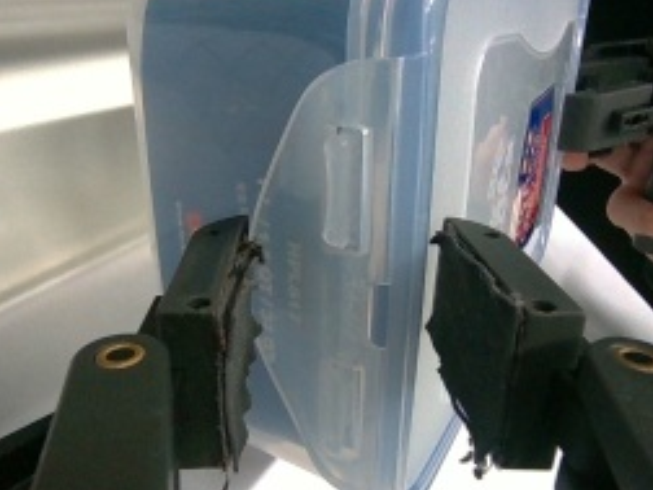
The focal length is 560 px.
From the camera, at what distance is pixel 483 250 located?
0.091m

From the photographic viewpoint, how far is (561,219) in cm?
49.9

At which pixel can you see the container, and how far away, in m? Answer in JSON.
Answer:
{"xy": [353, 102], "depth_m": 0.089}

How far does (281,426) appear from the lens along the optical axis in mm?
130

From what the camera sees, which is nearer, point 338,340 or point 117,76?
point 338,340

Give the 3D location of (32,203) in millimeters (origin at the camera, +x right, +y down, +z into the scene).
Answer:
(-96, -13, 177)

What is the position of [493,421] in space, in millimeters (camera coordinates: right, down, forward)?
(23, 24, 79)

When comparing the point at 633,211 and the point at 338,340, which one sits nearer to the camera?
the point at 338,340

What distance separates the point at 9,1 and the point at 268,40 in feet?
0.619

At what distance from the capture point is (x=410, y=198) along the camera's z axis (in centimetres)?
9.1

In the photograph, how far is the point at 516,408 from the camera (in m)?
0.077

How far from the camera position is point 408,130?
0.286 feet

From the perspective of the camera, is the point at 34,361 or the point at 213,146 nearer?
the point at 213,146

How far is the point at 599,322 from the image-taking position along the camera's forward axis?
413 mm

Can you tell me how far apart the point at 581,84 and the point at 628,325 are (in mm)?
240

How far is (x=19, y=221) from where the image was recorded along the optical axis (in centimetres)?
17.0

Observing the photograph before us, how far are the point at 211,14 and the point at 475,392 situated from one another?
7.7cm
